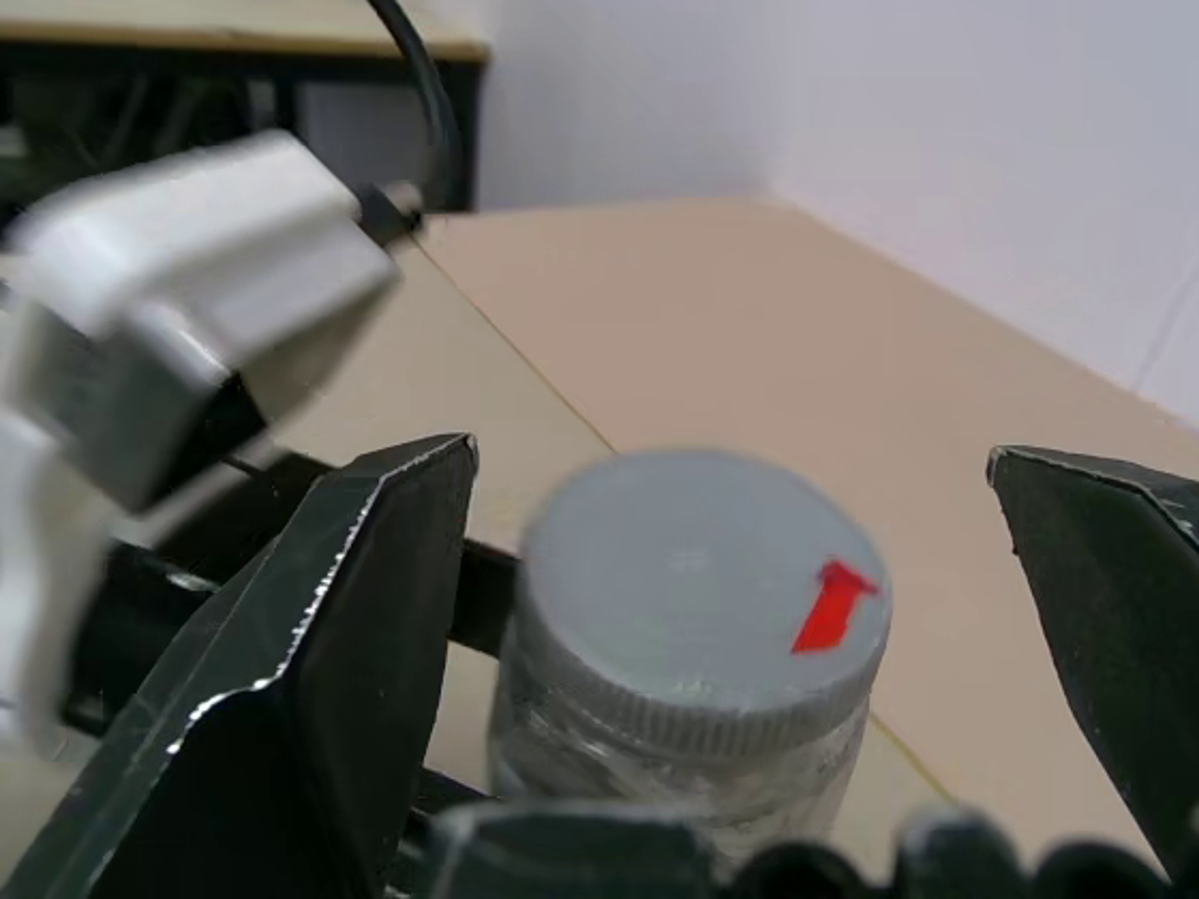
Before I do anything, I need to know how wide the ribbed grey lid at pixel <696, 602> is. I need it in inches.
1.8 inches.
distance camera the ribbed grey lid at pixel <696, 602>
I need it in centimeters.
10.5 centimeters.
